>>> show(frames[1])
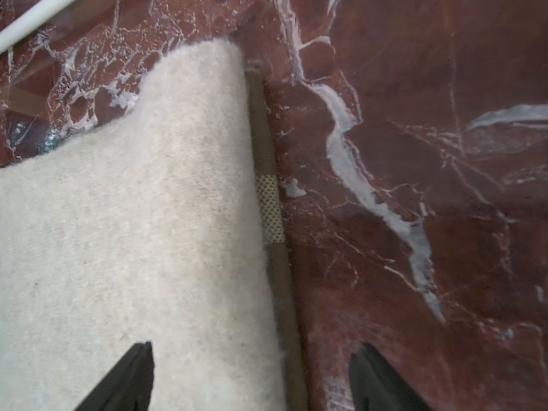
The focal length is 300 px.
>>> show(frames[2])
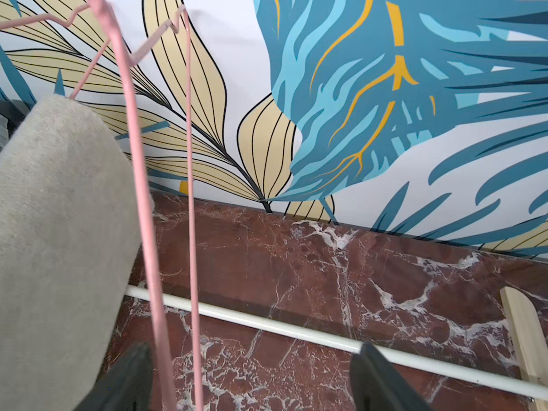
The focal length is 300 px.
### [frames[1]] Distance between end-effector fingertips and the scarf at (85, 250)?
~14.5 centimetres

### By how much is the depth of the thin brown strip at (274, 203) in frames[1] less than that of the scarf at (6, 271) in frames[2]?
6.4 centimetres

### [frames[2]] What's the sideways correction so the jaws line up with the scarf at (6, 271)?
left: 17.5 centimetres

